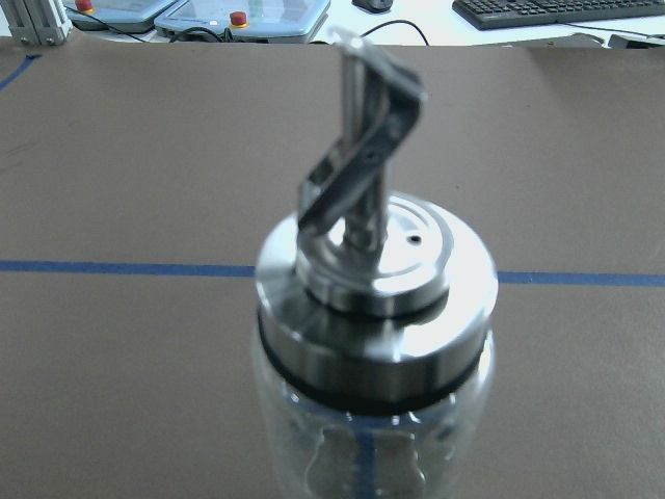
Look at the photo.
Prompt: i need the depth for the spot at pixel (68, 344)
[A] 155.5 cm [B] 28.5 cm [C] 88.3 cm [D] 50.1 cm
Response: [B] 28.5 cm

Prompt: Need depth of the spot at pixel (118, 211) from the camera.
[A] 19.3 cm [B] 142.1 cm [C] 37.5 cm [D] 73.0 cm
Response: [C] 37.5 cm

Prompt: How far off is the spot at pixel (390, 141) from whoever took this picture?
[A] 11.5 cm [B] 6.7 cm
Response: [A] 11.5 cm

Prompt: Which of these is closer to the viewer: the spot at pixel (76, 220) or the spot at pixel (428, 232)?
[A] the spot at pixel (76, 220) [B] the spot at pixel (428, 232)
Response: [B] the spot at pixel (428, 232)

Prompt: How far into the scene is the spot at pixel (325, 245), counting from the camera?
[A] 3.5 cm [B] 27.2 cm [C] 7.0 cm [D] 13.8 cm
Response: [D] 13.8 cm

